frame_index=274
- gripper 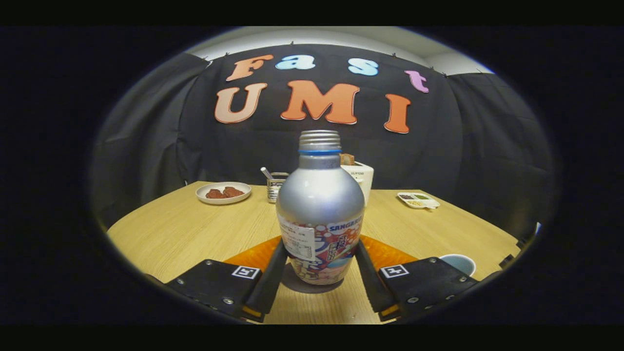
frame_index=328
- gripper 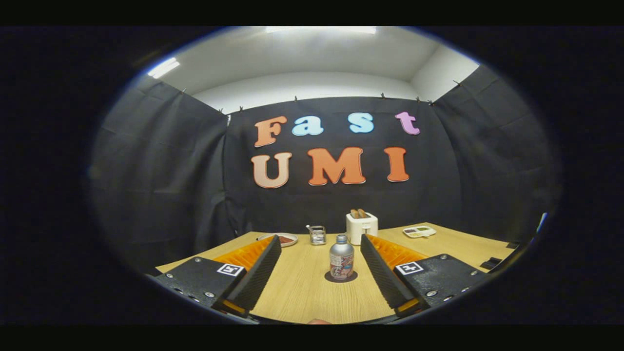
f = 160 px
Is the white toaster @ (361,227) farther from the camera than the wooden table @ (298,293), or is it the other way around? the white toaster
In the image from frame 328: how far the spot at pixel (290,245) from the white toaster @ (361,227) 36.6 cm
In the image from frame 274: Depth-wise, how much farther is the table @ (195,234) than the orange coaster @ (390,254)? 17.0 cm
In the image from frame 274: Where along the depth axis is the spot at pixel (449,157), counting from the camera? 68.5 cm
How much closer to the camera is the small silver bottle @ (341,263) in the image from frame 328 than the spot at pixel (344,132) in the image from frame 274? 31.4 cm
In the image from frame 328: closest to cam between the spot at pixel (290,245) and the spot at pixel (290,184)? the spot at pixel (290,245)
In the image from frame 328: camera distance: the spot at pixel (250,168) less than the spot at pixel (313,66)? yes
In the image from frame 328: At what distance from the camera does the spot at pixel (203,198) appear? 89.1 cm
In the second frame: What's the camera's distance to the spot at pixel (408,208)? 87.9 cm
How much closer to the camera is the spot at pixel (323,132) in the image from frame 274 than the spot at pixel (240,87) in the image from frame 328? 135.3 cm
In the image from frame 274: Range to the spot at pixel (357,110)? 65.4 cm
